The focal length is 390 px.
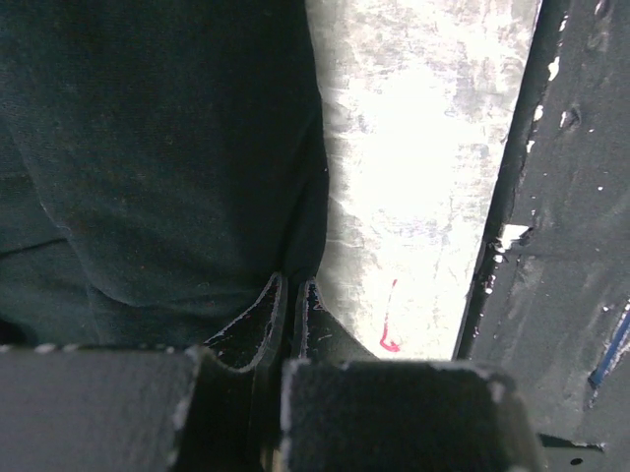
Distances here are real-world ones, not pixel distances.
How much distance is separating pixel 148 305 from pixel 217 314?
0.028 metres

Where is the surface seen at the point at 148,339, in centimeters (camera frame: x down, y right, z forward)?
(4.3, -7.1, 16.4)

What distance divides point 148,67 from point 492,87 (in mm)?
112

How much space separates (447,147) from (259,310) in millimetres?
86

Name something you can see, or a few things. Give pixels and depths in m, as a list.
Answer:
- cloth (177, 147): 0.130 m

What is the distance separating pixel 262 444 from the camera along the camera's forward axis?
66 mm

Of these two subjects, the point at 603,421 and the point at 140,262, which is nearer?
the point at 140,262

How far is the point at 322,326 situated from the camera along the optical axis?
93mm

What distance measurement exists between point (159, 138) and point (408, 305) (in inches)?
4.67

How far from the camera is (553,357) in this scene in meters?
0.176

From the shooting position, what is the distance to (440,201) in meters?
0.145

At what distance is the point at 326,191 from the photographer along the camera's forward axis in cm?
14.2

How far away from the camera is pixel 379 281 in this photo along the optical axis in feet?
0.533

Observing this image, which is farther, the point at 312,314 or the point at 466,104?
the point at 466,104

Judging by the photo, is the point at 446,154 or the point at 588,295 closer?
the point at 446,154

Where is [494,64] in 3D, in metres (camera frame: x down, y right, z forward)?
(-0.056, 0.058, 0.122)

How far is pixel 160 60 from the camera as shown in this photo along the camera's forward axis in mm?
120

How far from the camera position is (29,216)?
0.511ft
